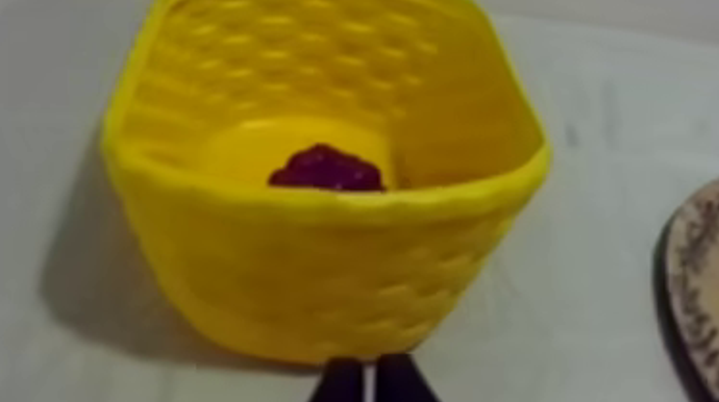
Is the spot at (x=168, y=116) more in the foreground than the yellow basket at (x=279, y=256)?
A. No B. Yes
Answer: A
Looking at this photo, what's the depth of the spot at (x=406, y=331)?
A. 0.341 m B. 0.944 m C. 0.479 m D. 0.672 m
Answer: A
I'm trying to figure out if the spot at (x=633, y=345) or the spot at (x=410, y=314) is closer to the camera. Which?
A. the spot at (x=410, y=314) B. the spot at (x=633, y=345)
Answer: A
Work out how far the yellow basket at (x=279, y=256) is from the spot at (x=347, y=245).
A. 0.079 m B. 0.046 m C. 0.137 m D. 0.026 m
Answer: D
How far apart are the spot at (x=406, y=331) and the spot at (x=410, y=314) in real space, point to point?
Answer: 0.017 m
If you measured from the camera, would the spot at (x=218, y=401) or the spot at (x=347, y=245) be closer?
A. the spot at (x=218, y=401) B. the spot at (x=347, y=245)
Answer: B
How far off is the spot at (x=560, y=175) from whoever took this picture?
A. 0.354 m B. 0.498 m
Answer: B
